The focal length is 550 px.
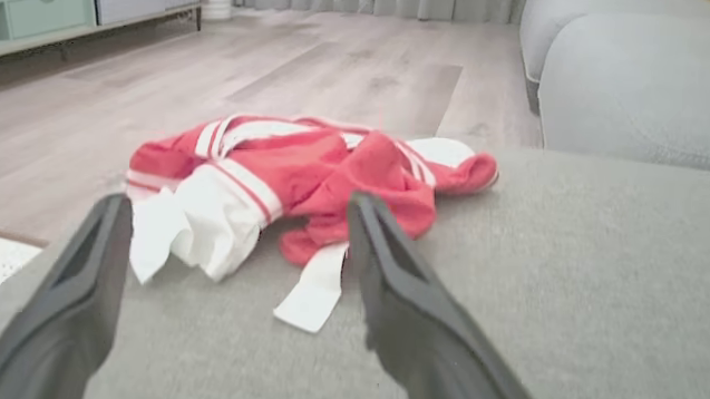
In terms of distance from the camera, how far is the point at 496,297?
12.31 inches

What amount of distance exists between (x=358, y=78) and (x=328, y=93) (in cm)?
25.0

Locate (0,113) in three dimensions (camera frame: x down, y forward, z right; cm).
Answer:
(-27.7, 156.4, -113.7)

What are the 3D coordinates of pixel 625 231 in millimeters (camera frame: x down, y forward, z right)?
(19, 383, 166)

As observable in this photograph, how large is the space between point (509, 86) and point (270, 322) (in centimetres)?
210.0

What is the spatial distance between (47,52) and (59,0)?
1.680 ft

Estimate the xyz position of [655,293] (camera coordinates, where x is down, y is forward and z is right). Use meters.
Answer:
(0.049, 0.324, 0.155)

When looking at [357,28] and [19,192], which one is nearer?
[19,192]

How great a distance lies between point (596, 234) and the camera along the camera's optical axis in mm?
377

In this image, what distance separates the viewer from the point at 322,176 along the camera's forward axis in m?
0.33

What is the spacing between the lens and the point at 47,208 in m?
1.08

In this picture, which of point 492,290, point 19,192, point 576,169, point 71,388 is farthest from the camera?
point 19,192

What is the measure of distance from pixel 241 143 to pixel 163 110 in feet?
4.88

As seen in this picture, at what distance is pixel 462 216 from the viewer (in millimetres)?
387

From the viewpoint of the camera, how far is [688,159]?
693 mm

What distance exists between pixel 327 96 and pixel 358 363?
1.75 meters

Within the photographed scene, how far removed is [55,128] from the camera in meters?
1.48

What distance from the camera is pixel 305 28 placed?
10.458 feet

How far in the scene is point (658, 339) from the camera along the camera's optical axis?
0.965ft

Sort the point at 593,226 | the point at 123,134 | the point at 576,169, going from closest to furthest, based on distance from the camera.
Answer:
the point at 593,226 < the point at 576,169 < the point at 123,134

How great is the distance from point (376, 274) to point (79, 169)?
1.35m

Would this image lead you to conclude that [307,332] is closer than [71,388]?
No
